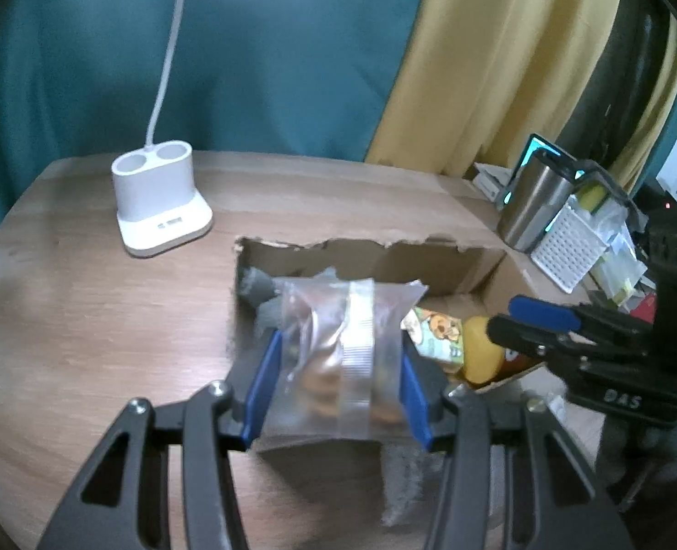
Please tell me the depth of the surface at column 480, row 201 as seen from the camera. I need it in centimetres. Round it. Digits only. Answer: 50
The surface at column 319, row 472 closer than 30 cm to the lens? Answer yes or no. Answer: Yes
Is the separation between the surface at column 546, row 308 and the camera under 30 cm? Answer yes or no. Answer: Yes
